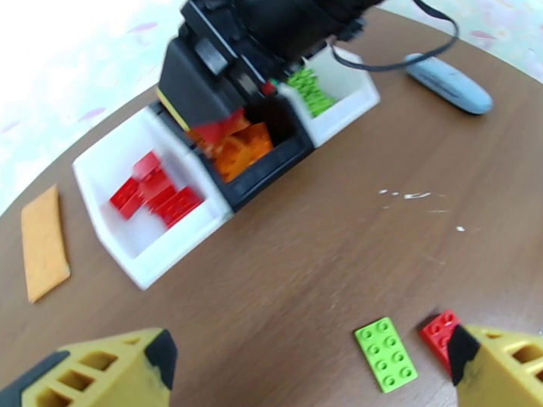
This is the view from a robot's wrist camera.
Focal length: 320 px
If I add a logo on one half, which half makes it overlap the flat lime-green brick at (386,354), left or right?
right
In a horizontally flipped, selfie-style version of this photo, is the loose red brick at (438,329) on the right or left?
left
